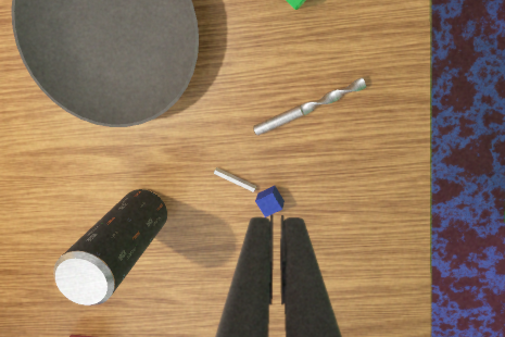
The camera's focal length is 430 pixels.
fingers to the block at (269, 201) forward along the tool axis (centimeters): 27.9
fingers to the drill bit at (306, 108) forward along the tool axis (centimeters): 29.3
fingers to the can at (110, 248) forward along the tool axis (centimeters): 20.2
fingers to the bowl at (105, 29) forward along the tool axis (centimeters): 32.5
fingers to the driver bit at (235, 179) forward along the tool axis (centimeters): 29.8
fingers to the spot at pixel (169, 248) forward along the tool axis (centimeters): 30.9
